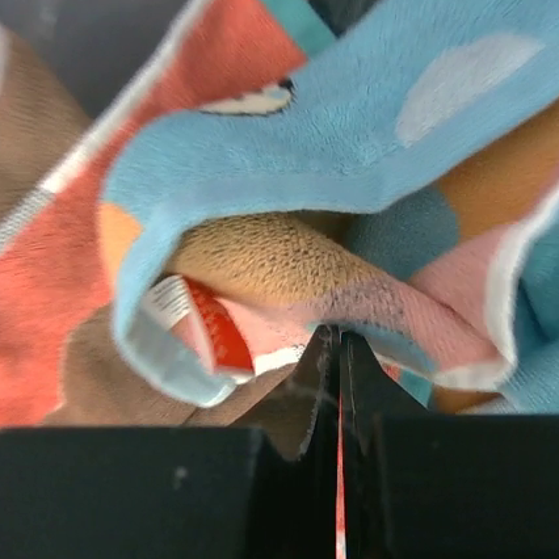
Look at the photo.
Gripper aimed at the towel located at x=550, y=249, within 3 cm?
Nope
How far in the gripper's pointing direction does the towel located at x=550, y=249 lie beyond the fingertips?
Estimated 1.9 cm.
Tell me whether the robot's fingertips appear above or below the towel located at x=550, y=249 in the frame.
The robot's fingertips appear below the towel located at x=550, y=249 in the frame.
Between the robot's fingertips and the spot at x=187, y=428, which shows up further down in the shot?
In the shot, the spot at x=187, y=428 appears further down.
